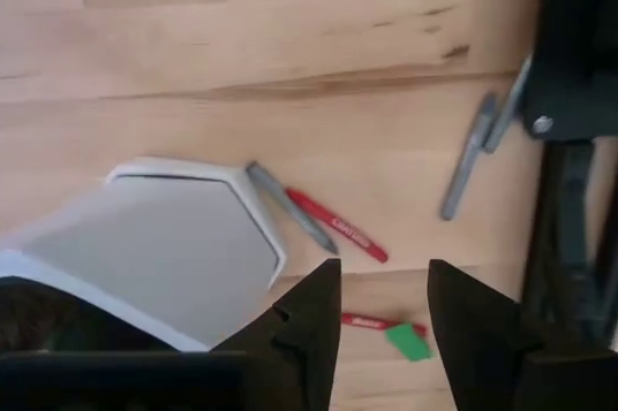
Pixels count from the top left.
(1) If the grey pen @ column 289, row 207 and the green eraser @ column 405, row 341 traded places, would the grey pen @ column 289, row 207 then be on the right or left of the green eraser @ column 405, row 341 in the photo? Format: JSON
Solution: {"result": "right"}
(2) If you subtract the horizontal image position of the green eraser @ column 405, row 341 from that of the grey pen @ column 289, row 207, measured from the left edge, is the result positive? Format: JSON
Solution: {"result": "no"}
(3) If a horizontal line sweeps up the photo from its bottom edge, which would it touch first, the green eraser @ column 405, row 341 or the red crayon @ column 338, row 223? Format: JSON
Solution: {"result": "the green eraser"}
